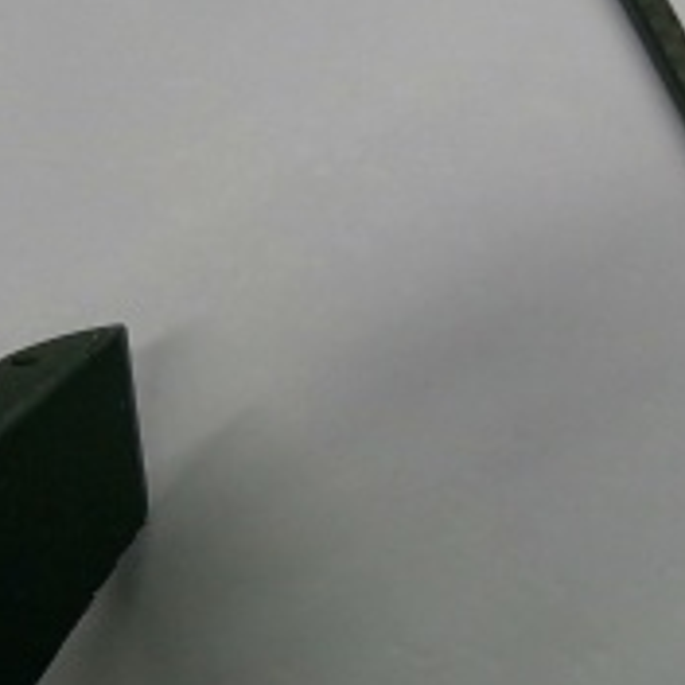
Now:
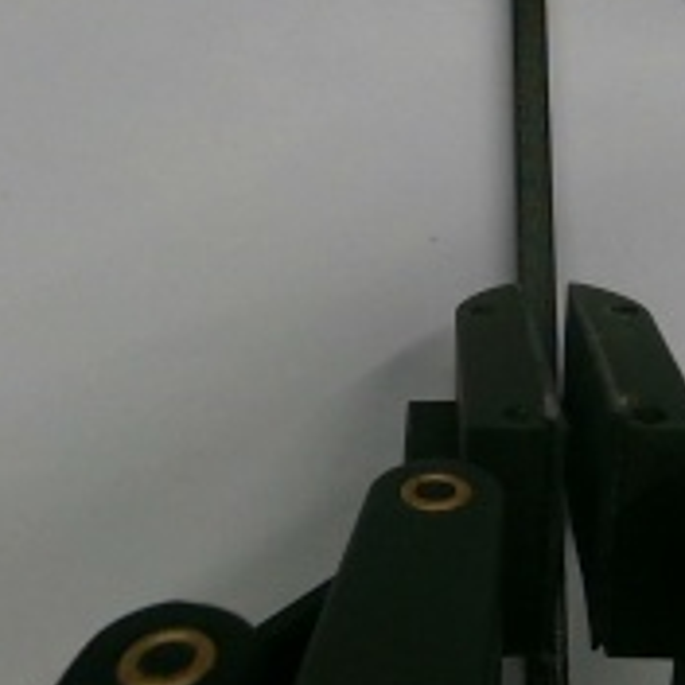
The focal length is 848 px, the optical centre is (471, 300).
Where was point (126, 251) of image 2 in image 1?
out of view
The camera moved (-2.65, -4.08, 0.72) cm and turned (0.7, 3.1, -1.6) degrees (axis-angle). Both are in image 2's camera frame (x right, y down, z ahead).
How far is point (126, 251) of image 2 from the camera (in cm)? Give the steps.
Same point in image 1: out of view, so can't triangulate
Estimated depth: about 12.1 cm
